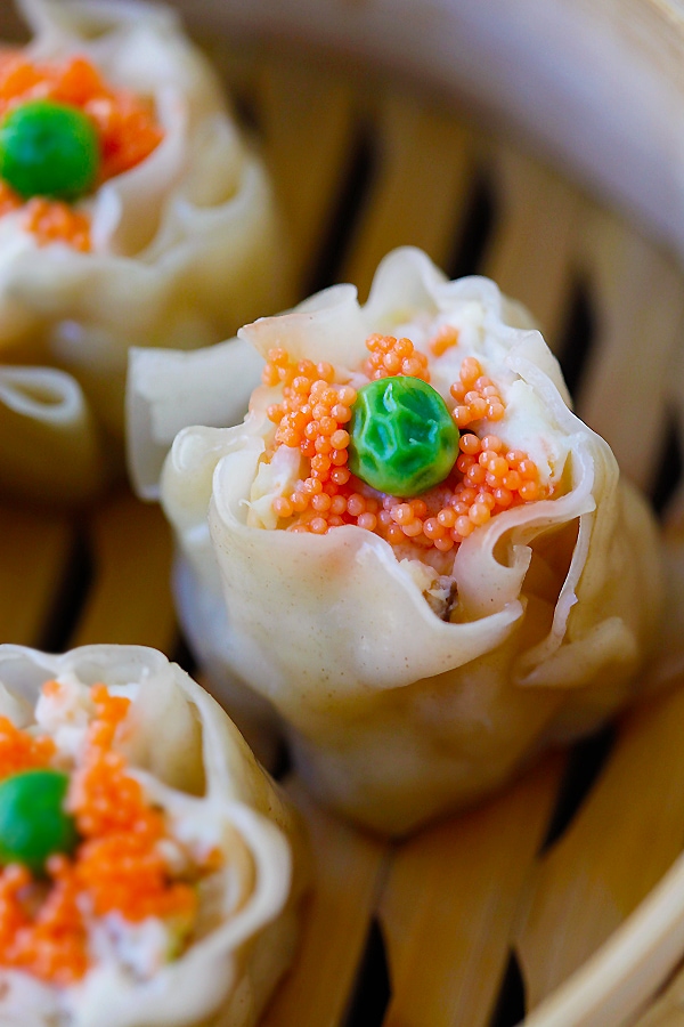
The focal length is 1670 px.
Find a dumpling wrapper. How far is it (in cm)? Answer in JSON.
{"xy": [371, 605], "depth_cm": 11.6}
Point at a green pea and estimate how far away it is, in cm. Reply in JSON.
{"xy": [401, 436], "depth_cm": 11.3}
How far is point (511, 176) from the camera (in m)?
0.161
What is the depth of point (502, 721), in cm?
12.6
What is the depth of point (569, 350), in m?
0.156
